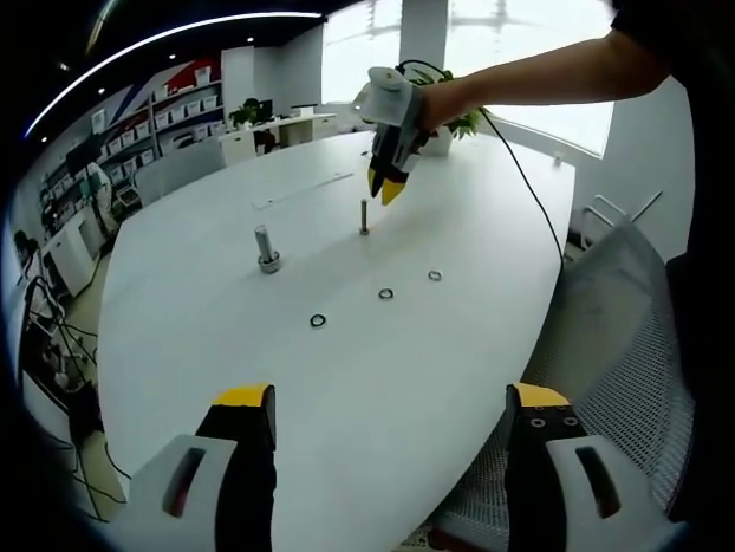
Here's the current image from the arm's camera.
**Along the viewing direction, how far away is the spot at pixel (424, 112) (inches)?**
10 in.

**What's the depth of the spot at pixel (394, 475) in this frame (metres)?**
0.15 m.

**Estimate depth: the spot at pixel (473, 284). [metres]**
0.32 m.

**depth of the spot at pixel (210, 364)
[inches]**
9 in.

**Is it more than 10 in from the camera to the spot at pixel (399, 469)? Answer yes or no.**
No.

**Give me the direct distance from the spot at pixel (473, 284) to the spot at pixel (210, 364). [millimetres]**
347 mm.

